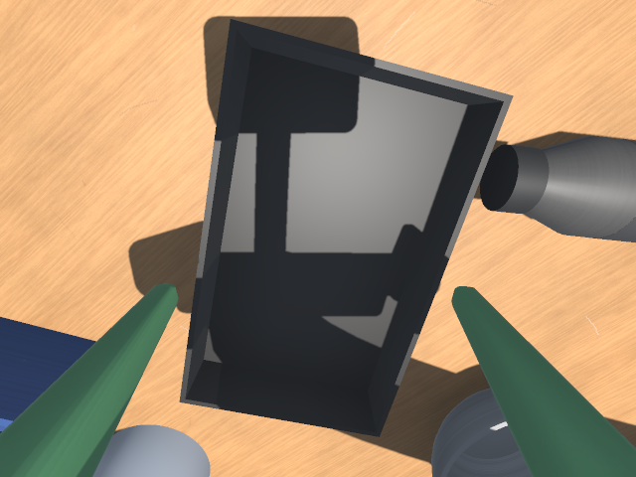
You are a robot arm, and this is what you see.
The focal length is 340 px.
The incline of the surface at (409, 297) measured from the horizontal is 90°.
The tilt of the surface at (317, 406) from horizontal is 90°.
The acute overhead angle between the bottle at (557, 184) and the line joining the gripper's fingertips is 6°.
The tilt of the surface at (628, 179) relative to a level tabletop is 19°.
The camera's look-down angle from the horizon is 71°.
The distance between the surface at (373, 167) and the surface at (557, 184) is 0.079 m.
